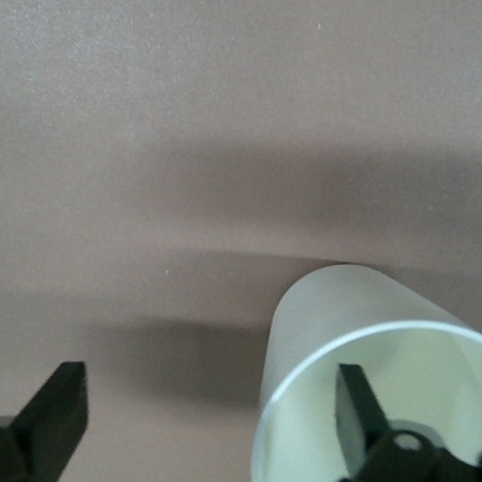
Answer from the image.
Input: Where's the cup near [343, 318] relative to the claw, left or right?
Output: right
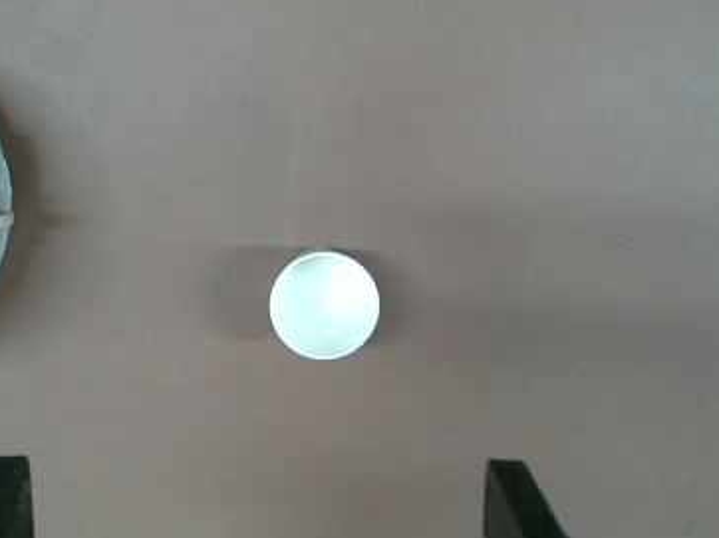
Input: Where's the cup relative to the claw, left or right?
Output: right
